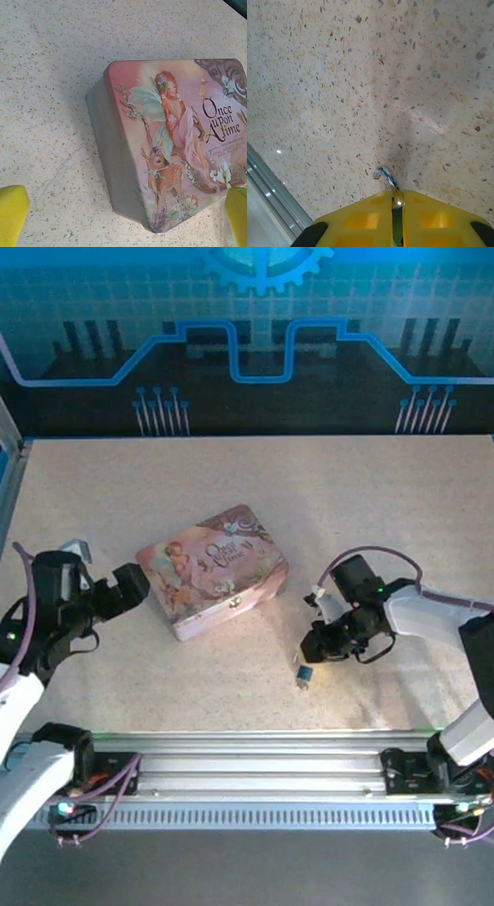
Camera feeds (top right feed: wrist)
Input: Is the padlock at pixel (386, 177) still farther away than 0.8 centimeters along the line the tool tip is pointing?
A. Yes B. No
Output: A. Yes
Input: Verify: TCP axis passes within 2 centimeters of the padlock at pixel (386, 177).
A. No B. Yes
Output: B. Yes
